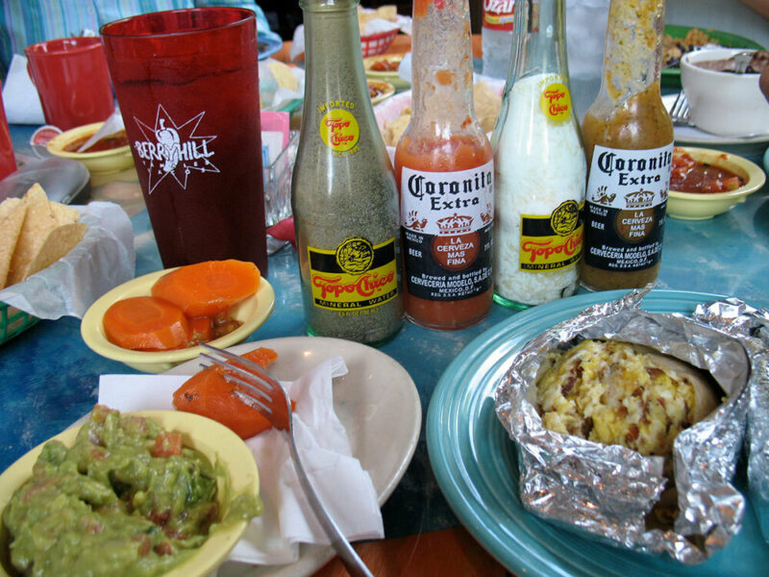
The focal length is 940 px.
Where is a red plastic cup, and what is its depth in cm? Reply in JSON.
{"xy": [193, 129], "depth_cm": 54.4}
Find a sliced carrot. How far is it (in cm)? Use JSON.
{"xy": [223, 398], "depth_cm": 45.4}
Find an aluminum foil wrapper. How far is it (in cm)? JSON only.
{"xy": [619, 470], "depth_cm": 39.0}
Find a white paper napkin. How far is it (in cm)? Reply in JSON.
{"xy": [280, 466], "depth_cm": 43.4}
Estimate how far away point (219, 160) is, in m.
0.56
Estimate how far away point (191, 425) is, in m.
0.42
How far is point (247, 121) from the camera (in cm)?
57.0
